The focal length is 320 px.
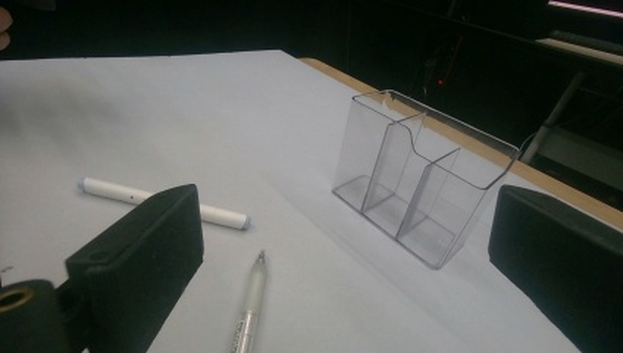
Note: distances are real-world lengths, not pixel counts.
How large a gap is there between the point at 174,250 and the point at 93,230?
215 millimetres

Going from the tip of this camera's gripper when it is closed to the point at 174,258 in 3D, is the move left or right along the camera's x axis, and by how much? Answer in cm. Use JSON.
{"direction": "left", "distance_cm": 4.0}

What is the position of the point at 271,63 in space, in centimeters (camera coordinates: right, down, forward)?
(-8.1, -22.7, 64.6)

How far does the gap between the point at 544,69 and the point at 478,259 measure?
1.831 m

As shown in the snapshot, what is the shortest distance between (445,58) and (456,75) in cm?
13.1

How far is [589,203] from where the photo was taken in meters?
0.427

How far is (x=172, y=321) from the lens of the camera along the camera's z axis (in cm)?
19.5

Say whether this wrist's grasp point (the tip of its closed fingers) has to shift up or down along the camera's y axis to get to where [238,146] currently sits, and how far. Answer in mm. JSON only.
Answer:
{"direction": "up", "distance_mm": 41}

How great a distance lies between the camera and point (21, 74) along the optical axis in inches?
16.77

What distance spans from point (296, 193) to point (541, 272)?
252 millimetres

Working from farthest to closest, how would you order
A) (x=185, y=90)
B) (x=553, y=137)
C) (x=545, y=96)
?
(x=545, y=96)
(x=553, y=137)
(x=185, y=90)

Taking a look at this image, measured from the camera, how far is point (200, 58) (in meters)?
0.605

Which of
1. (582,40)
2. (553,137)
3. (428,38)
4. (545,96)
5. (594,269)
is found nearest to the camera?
(594,269)

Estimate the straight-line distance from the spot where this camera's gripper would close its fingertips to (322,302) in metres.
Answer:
0.137

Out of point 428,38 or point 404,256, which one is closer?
point 404,256

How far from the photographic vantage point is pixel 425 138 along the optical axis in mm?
293

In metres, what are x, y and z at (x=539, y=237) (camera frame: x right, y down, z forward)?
(0.054, 0.015, 0.075)

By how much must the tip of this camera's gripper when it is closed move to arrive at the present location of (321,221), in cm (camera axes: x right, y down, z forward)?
(0.0, 3.4, 17.8)

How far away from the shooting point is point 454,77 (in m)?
2.055

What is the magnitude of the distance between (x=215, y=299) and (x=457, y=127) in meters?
0.232

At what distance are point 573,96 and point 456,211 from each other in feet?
5.248

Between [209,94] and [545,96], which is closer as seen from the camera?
[209,94]

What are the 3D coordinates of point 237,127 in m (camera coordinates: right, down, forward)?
(-0.094, -0.062, 0.407)

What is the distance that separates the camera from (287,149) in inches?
15.14

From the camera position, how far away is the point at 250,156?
0.357 m

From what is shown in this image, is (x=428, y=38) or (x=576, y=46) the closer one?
(x=576, y=46)

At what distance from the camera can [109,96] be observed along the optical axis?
16.42 inches
